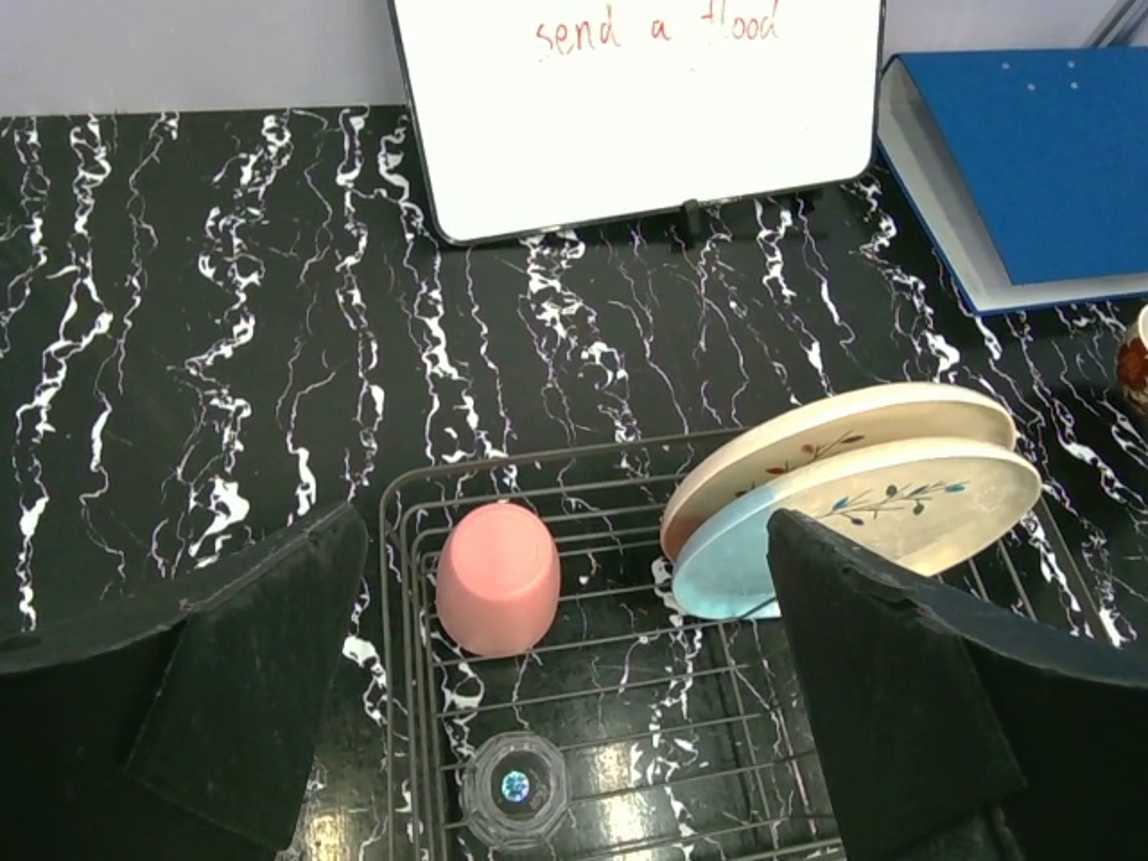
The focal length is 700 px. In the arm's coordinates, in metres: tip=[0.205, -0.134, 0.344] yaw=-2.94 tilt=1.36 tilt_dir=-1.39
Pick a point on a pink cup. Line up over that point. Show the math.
Pink cup: at (497, 574)
Spot straight below the gripper: (512, 715)
Offset right in the picture: about -0.015 m
Offset up in the picture: about 0.052 m
Picture right, in the arm's axes = (cos(yaw), sin(yaw)) = (cos(-2.94), sin(-2.94)) = (-0.980, -0.200)
Picture up, in the arm's axes = (-sin(yaw), cos(yaw)) = (0.200, -0.980)
Move = offset right * picture right + offset up * picture up = -0.015 * (-0.980, -0.200) + 0.052 * (0.200, -0.980) = (0.025, -0.048) m
New position = tip + move = (0.205, -0.134) + (0.025, -0.048) = (0.230, -0.182) m
Distance to move = sqrt(0.025^2 + (-0.048)^2) = 0.054 m
Lined up already (within 0.02 m)? 0.054 >= 0.02, so no
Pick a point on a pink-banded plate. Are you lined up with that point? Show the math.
Pink-banded plate: at (843, 427)
Spot straight below the gripper: (512, 715)
Offset right in the picture: about 0.153 m
Offset up in the picture: about 0.117 m
Picture right, in the arm's axes = (cos(yaw), sin(yaw)) = (cos(-2.94), sin(-2.94)) = (-0.980, -0.200)
Picture up, in the arm's axes = (-sin(yaw), cos(yaw)) = (0.200, -0.980)
Move = offset right * picture right + offset up * picture up = 0.153 * (-0.980, -0.200) + 0.117 * (0.200, -0.980) = (-0.127, -0.145) m
New position = tip + move = (0.205, -0.134) + (-0.127, -0.145) = (0.078, -0.279) m
Distance to move = sqrt((-0.127)^2 + (-0.145)^2) = 0.193 m
Lined up (within 0.02 m)? 0.193 >= 0.02, so no
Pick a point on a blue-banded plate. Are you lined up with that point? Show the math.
Blue-banded plate: at (879, 512)
Spot straight below the gripper: (512, 715)
Offset right in the picture: about 0.188 m
Offset up in the picture: about 0.089 m
Picture right, in the arm's axes = (cos(yaw), sin(yaw)) = (cos(-2.94), sin(-2.94)) = (-0.980, -0.200)
Picture up, in the arm's axes = (-sin(yaw), cos(yaw)) = (0.200, -0.980)
Move = offset right * picture right + offset up * picture up = 0.188 * (-0.980, -0.200) + 0.089 * (0.200, -0.980) = (-0.166, -0.125) m
New position = tip + move = (0.205, -0.134) + (-0.166, -0.125) = (0.039, -0.259) m
Distance to move = sqrt((-0.166)^2 + (-0.125)^2) = 0.208 m
Lined up (within 0.02 m)? 0.208 >= 0.02, so no
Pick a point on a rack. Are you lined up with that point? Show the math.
Rack: at (619, 691)
Spot straight below the gripper: (512, 715)
Offset right in the picture: about 0.070 m
Offset up in the picture: about 0.016 m
Picture right, in the arm's axes = (cos(yaw), sin(yaw)) = (cos(-2.94), sin(-2.94)) = (-0.980, -0.200)
Picture up, in the arm's axes = (-sin(yaw), cos(yaw)) = (0.200, -0.980)
Move = offset right * picture right + offset up * picture up = 0.070 * (-0.980, -0.200) + 0.016 * (0.200, -0.980) = (-0.065, -0.030) m
New position = tip + move = (0.205, -0.134) + (-0.065, -0.030) = (0.140, -0.164) m
Distance to move = sqrt((-0.065)^2 + (-0.030)^2) = 0.072 m
Lined up (within 0.02 m)? 0.072 >= 0.02, so no
